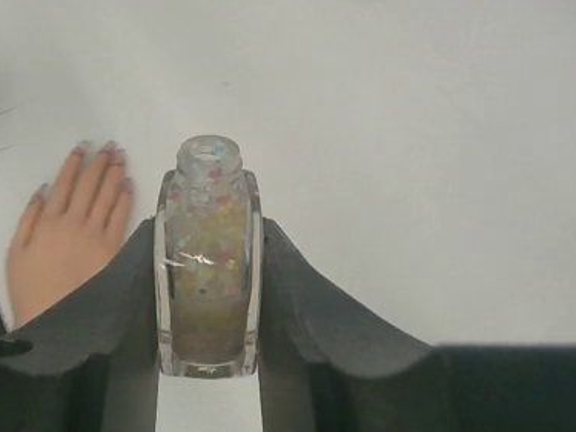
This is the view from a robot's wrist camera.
The open polish bottle, length end to end in cm? A rough figure will do. Tell me briefly.
It's 5 centimeters long.
Could you tell me whether the open polish bottle would fit into a gap 3.7 centimeters wide? (Y/N)
Y
Guess how far the open polish bottle is from the lens. (Unit: cm) A rough figure will do. Tell me briefly.
Maybe 11 centimeters.
